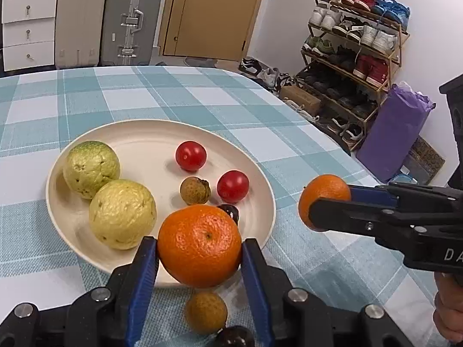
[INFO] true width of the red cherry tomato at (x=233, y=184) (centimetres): 3.4
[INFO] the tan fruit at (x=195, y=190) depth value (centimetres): 24.7
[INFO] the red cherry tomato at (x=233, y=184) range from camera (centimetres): 26.5
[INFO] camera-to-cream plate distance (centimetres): 31.1
